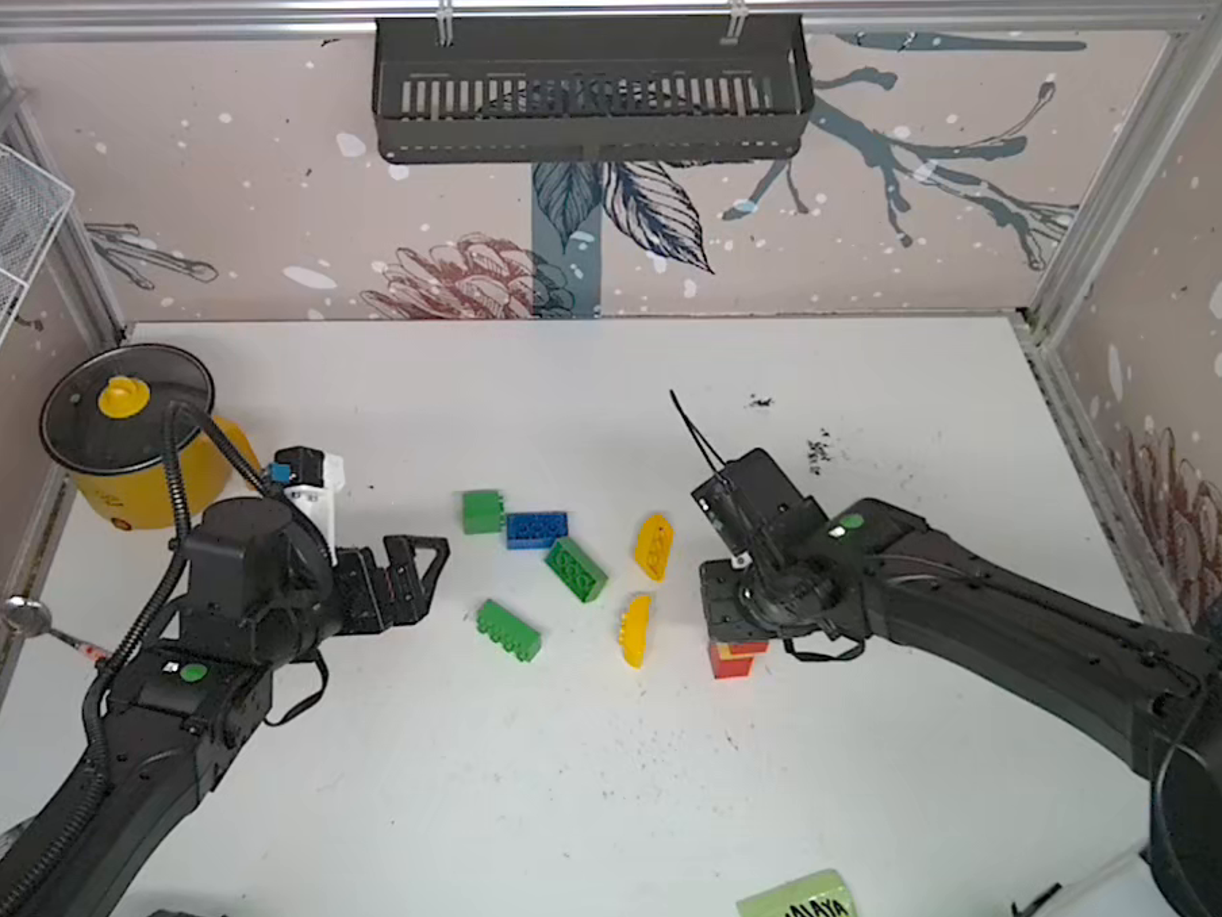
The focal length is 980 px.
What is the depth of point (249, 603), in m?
0.64
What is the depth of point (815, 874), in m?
0.82
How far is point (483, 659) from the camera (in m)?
0.95
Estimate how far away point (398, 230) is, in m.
1.17
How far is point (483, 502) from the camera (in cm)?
103.3
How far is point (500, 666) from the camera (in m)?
0.94
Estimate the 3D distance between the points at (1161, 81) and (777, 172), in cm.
38.7
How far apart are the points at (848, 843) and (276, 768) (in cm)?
51.3
